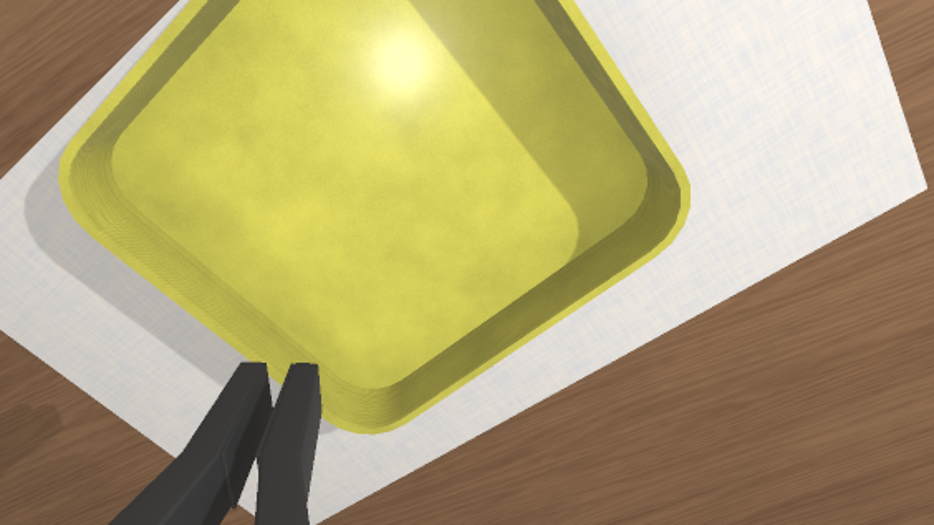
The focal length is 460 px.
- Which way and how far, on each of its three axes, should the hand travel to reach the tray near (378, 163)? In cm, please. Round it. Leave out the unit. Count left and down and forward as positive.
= [-1, -2, 13]
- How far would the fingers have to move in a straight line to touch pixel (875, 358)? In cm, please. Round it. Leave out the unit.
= 36
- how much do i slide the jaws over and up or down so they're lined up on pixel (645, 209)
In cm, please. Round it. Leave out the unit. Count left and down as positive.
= [-15, 0]
